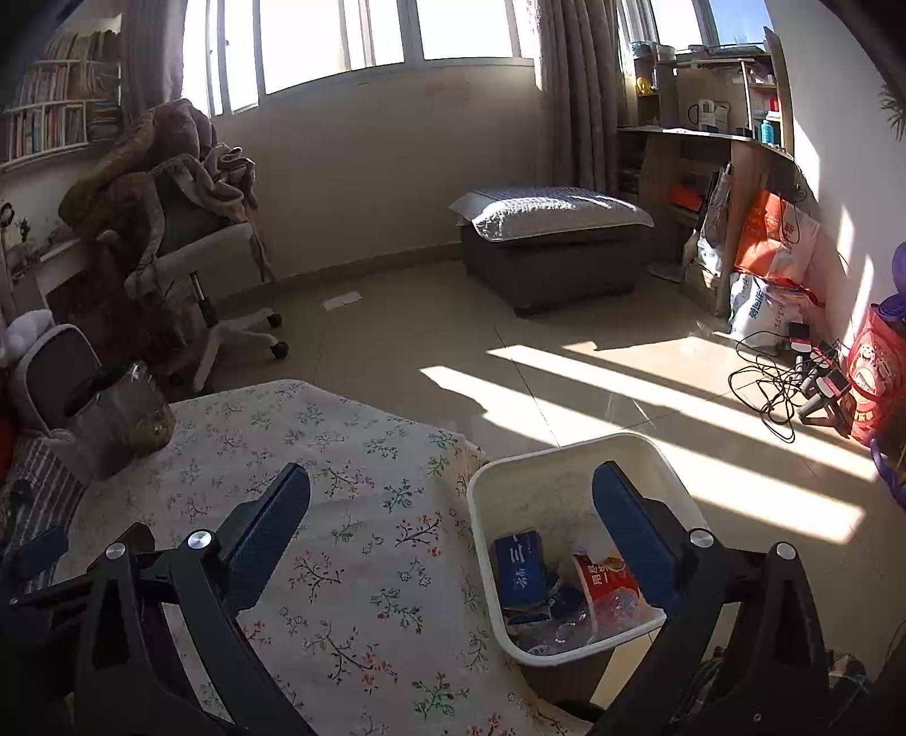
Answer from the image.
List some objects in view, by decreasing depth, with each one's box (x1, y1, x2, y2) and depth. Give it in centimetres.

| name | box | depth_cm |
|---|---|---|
| gray ottoman | [451, 188, 653, 316] | 103.7 |
| white plastic bag | [695, 170, 732, 275] | 99.9 |
| white quilted cushion | [450, 187, 653, 242] | 98.2 |
| office chair | [124, 170, 289, 393] | 81.5 |
| white plastic bin | [467, 432, 707, 667] | 38.7 |
| blue packet | [494, 531, 548, 609] | 36.7 |
| blue packet | [548, 579, 586, 621] | 36.1 |
| red plastic wrapper | [574, 555, 639, 607] | 35.1 |

